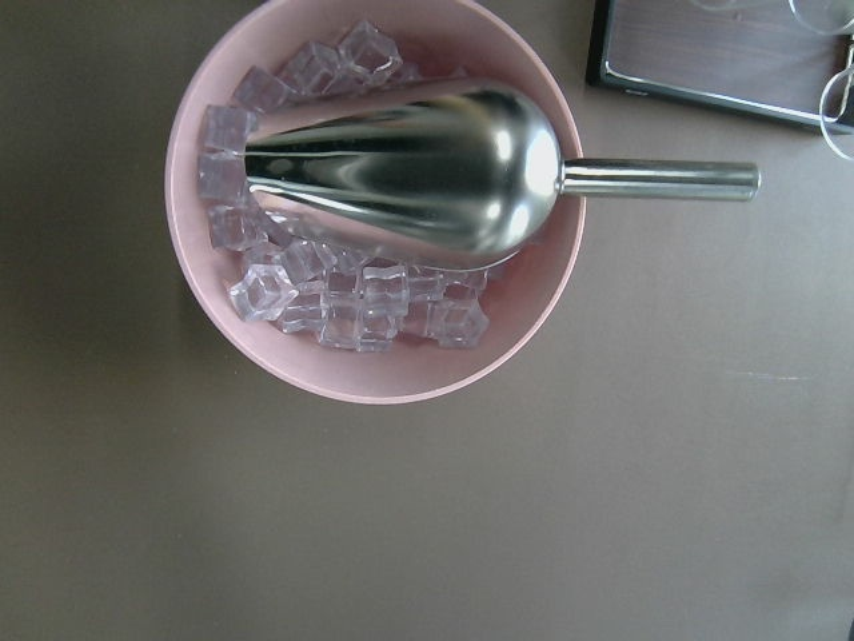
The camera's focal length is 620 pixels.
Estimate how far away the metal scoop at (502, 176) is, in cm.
29.2
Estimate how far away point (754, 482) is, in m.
0.490
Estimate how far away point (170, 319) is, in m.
0.366
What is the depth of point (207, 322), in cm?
37.2
